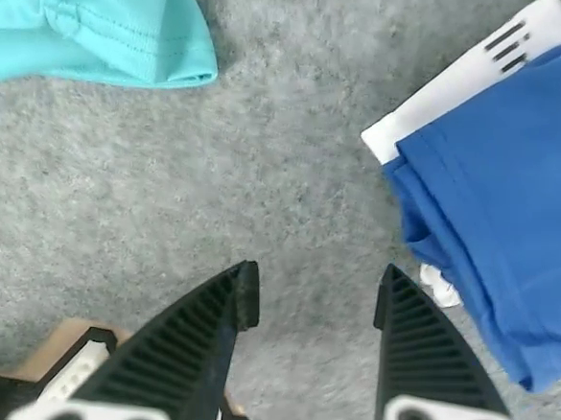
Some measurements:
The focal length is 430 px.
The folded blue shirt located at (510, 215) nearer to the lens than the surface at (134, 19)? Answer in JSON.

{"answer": false}

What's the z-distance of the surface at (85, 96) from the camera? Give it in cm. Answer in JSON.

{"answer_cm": 21.0}

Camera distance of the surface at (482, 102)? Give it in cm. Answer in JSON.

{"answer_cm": 17.5}

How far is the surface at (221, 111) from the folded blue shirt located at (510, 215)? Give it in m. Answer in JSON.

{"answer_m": 0.143}

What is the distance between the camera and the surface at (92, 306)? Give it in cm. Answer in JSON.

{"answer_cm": 25.2}

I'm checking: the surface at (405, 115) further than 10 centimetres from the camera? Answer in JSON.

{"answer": true}

